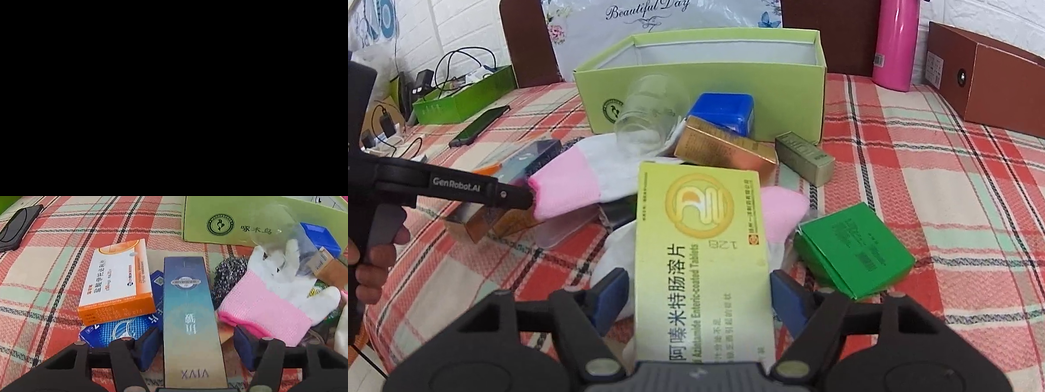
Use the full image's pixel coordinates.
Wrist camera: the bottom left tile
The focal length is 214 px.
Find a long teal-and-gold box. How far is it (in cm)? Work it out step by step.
Pixel: (191, 313)
Endpoints: (163, 323), (216, 321)
Size in the image = √((216 - 163)² + (323 - 321)²) = 53 px
Actual size ≈ 3.5 cm
Distance = focal length · actual size / size in the image = 214 · 3.5 / 53 = 14.1 cm
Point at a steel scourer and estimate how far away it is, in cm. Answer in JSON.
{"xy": [226, 275], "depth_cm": 19.5}
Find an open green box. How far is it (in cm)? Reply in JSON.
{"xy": [257, 223], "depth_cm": 26.8}
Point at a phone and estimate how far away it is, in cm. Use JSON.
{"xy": [16, 226], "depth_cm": 28.0}
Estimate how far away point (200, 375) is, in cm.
11.1
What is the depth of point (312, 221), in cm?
26.2
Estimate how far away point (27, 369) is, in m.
0.138
